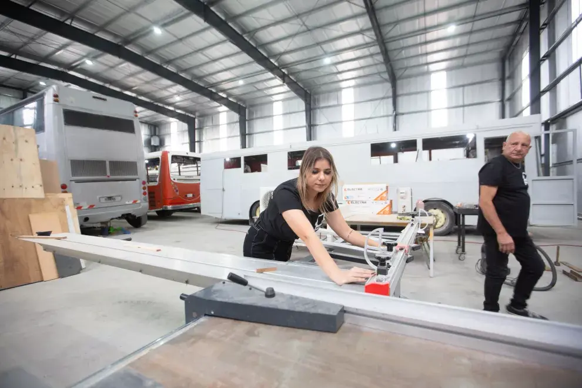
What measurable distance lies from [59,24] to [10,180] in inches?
286

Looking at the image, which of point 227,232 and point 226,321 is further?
point 227,232

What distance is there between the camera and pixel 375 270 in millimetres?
1155

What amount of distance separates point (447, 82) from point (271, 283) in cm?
1398

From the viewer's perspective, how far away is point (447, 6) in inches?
318

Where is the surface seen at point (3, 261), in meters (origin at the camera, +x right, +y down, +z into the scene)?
(-3.16, 0.75, 2.99)

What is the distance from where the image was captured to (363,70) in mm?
11992

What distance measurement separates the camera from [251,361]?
681mm

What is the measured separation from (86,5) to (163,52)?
2.83m

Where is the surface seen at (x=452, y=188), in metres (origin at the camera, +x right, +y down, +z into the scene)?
(3.20, -0.11, 5.38)

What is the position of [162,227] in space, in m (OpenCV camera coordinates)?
(-3.61, 0.93, 7.64)

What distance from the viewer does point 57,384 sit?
4.92 ft

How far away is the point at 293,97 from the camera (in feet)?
48.8

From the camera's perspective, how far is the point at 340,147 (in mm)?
6273

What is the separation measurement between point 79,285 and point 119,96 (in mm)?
13314

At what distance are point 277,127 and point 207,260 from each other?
14827 millimetres

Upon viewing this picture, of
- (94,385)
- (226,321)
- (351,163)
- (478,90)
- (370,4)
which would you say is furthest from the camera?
(478,90)

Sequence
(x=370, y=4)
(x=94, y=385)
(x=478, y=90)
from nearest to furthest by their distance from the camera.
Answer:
(x=94, y=385), (x=370, y=4), (x=478, y=90)

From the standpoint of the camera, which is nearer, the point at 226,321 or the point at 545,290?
the point at 226,321

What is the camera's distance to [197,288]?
3010 mm

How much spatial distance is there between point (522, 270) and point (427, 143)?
4.11 m

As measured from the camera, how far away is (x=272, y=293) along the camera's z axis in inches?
36.3

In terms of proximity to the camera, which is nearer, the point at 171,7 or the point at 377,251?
the point at 377,251
